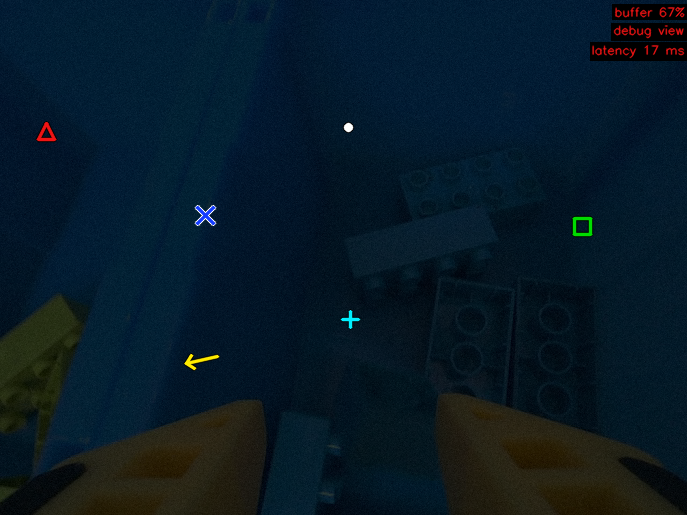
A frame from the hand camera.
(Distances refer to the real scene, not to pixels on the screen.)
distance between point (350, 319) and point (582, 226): 0.117 m.
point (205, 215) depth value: 0.103 m.
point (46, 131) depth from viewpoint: 0.226 m.
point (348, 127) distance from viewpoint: 0.206 m.
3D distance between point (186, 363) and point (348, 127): 0.146 m.
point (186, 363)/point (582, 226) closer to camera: Point (186, 363).
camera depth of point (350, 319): 0.200 m.
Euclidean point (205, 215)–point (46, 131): 0.187 m.
